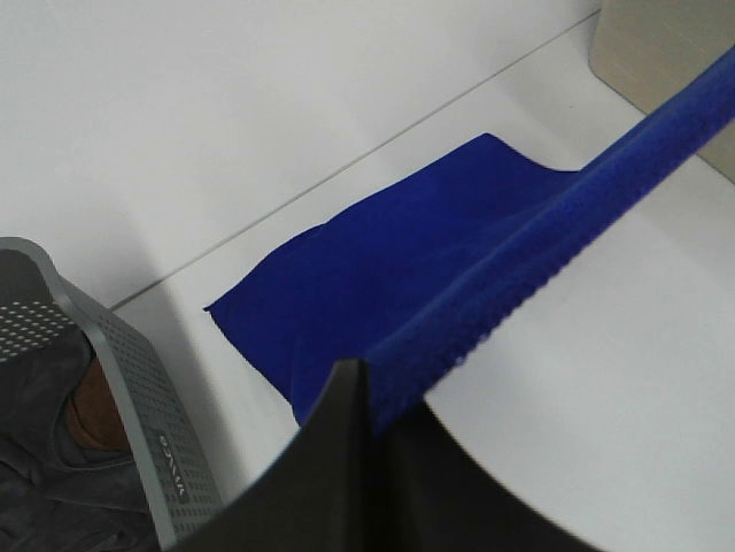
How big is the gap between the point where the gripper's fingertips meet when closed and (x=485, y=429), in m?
0.41

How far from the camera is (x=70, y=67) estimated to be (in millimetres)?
728

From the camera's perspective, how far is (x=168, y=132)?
670 mm

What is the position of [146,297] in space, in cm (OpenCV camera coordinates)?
(-22.7, 4.8, 59.1)

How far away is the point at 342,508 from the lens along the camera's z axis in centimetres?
6.7

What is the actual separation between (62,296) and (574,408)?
1.370 ft

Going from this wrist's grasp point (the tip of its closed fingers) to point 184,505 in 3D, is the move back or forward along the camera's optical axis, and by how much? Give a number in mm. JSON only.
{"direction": "forward", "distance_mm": 267}

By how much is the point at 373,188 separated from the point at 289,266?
12.6 centimetres

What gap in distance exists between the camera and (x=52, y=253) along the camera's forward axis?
621 millimetres

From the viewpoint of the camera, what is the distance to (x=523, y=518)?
0.07m

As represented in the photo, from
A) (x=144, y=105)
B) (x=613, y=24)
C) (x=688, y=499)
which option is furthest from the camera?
(x=144, y=105)

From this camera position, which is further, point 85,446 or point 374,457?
point 85,446

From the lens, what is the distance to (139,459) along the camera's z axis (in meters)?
0.36

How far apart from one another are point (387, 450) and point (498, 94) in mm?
611

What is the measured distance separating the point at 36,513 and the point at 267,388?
208 mm

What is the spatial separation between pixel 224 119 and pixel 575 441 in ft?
1.65

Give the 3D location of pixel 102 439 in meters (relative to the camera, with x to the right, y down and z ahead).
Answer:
(-0.219, 0.157, 0.476)

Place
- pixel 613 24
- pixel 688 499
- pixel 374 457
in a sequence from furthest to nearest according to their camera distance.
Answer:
pixel 613 24, pixel 688 499, pixel 374 457

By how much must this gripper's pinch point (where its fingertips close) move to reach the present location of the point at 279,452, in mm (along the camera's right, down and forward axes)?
(-77, 150, 392)

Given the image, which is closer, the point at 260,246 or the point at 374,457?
the point at 374,457

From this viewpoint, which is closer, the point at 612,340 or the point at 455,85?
the point at 612,340

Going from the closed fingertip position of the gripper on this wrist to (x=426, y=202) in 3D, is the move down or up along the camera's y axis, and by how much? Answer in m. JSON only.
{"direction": "up", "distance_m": 0.081}

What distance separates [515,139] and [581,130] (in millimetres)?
70

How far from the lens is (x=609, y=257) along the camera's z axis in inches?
21.65

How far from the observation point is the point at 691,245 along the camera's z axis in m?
0.55

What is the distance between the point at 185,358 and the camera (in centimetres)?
55.9

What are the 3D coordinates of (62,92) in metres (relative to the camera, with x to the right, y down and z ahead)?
(-0.377, -0.197, 0.713)
